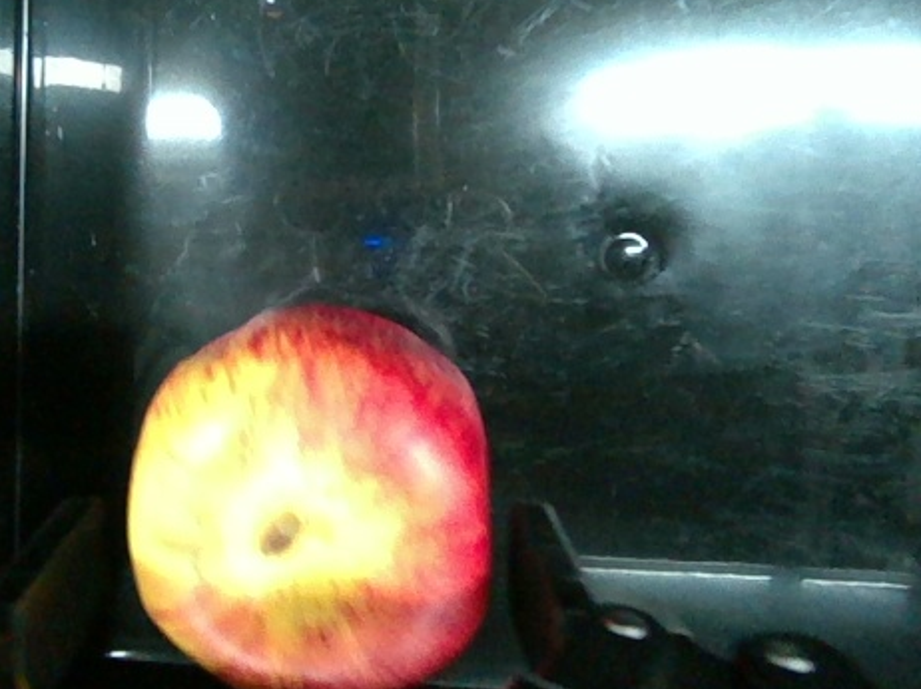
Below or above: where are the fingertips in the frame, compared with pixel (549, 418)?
Below.
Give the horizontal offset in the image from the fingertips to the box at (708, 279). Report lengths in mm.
Right by 93 mm.
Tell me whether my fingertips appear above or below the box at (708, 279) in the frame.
Below.
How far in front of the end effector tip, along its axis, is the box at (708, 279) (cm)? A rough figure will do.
Approximately 2 cm.
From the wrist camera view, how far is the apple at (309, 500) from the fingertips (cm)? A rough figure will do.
Approximately 5 cm.
